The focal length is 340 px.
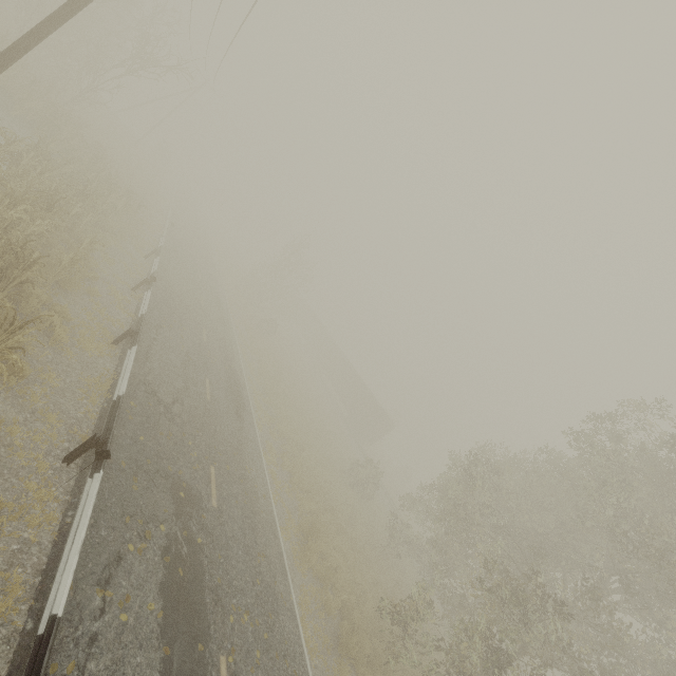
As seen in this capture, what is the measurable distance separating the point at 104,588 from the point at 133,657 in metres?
1.19

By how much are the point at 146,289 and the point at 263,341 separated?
17.7m

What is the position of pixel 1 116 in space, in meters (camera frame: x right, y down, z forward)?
(-15.44, -10.16, 15.52)

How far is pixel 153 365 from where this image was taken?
12.1 metres

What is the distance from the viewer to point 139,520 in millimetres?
7410

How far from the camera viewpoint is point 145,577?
6672 mm

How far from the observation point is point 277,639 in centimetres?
871

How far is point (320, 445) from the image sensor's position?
26.5 m

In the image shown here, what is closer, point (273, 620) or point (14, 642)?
point (14, 642)

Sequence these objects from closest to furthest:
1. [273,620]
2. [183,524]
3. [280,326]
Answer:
[183,524]
[273,620]
[280,326]

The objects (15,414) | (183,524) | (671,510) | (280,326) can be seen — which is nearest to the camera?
(15,414)

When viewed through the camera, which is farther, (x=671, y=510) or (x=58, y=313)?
(x=671, y=510)

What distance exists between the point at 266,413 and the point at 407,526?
1150cm

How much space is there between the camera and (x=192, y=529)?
8547 millimetres

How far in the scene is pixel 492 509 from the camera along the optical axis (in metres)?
16.5

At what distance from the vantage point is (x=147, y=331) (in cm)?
1346

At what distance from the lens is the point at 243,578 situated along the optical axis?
355 inches

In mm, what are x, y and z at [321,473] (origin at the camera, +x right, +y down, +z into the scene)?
(-1017, 8433, 21000)

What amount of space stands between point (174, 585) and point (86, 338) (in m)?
7.31

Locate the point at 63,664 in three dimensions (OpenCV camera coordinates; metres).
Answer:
(-3.92, 4.67, 4.83)

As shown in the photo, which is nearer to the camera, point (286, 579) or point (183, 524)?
point (183, 524)
